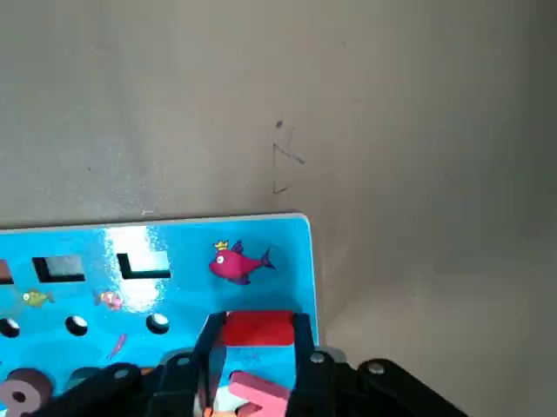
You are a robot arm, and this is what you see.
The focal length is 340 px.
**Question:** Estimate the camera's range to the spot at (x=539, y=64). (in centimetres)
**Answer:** The depth is 12.7 cm.

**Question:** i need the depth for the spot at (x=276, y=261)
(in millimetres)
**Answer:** About 157 mm.

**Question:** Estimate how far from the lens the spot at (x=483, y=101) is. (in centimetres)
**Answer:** I'd say 13.2 cm.

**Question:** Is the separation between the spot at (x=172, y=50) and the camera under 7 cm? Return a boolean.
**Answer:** False

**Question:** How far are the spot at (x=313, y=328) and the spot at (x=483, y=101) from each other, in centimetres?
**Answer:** Somewhere around 12.4 cm.

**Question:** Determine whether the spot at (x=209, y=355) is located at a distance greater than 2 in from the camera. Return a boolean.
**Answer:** True

